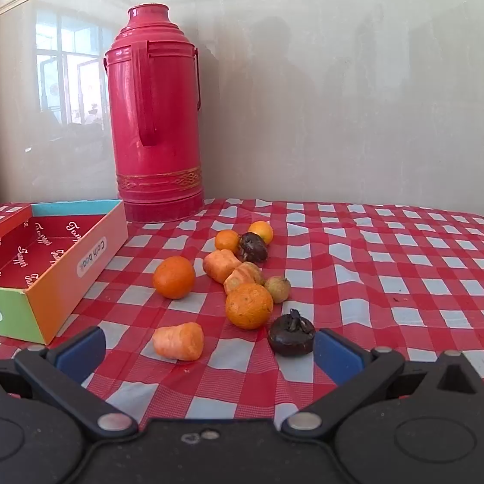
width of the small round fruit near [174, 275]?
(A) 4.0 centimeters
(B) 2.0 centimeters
(A)
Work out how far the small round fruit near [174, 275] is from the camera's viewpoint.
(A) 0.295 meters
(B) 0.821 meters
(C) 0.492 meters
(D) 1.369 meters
(A)
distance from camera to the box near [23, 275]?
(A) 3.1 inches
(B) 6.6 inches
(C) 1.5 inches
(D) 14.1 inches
(D)
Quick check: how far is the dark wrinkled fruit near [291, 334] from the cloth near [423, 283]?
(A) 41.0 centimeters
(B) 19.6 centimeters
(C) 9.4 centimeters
(B)
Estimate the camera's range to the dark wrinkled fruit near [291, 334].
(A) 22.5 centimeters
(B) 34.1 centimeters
(A)
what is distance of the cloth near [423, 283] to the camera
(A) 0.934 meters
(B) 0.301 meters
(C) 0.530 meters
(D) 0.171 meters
(B)
